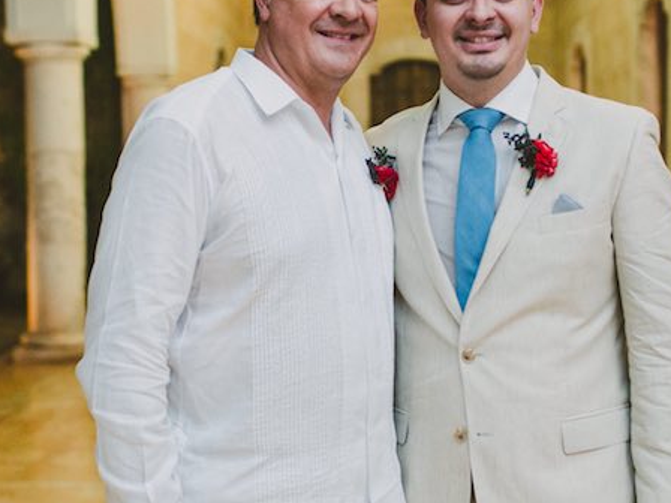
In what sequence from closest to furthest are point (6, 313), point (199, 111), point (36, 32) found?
point (199, 111) < point (36, 32) < point (6, 313)

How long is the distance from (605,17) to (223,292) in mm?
11557

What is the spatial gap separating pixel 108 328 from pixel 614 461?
854 millimetres

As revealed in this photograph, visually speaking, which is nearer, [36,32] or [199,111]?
[199,111]

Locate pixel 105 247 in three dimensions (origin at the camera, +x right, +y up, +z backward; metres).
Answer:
(-0.35, 0.01, -1.71)

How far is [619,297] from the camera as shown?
1866mm

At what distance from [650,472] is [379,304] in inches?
20.5

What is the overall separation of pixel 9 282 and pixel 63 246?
13.7 feet

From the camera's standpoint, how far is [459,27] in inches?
72.9

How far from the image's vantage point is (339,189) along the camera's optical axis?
1.83m

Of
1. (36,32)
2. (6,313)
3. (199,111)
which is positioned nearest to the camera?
(199,111)

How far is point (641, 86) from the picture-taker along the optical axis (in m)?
10.4

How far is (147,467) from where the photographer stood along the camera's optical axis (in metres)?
1.66

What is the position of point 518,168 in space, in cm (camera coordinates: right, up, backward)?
(30, 14, -181)

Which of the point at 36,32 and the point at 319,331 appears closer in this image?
the point at 319,331

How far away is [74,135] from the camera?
312 inches

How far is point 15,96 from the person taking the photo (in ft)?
38.0

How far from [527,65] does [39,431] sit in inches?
179

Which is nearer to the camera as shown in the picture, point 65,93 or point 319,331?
point 319,331

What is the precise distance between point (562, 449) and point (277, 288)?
0.54 m

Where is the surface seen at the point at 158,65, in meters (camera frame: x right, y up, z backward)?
(-1.72, 1.81, -10.82)

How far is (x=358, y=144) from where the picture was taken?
1981 millimetres

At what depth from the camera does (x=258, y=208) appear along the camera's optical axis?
1.73m
